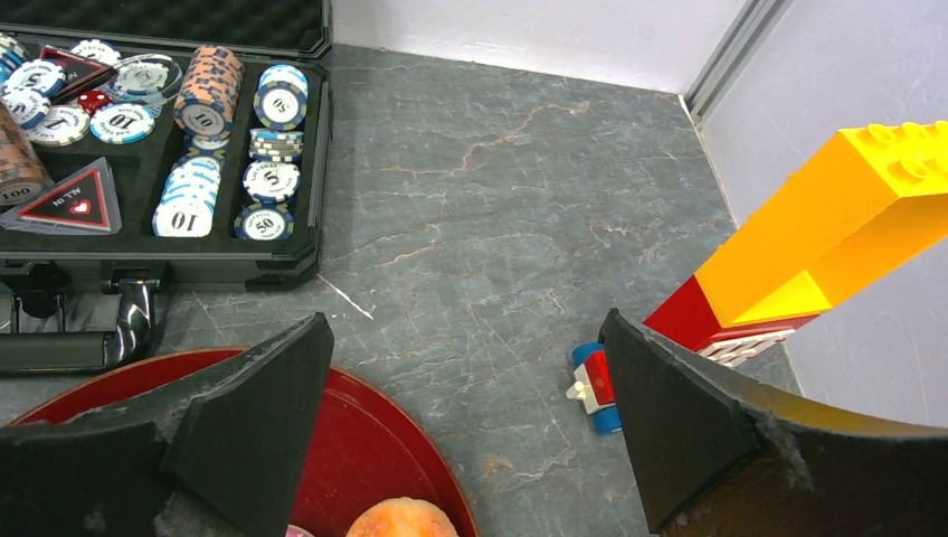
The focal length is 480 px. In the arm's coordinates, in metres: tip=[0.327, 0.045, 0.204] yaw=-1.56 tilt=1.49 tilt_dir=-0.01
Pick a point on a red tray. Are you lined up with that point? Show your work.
Red tray: at (373, 458)
Going straight down, the gripper lands at: (419, 464)
Offset right in the picture ~ -0.028 m
Offset up in the picture ~ 0.003 m
Picture right, in the arm's axes = (cos(yaw), sin(yaw)) = (cos(-1.56), sin(-1.56)) = (0.011, -1.000)
Picture up, in the arm's axes = (-sin(yaw), cos(yaw)) = (1.000, 0.011)
Move = offset right * picture right + offset up * picture up = -0.028 * (0.011, -1.000) + 0.003 * (1.000, 0.011) = (0.003, 0.028) m
Goal = tip + move = (0.327, 0.045) + (0.003, 0.028) = (0.330, 0.073) m
Length of the move = sqrt(0.003**2 + 0.028**2) = 0.028 m
Lined up (within 0.02 m)? 0.028 >= 0.02, so no
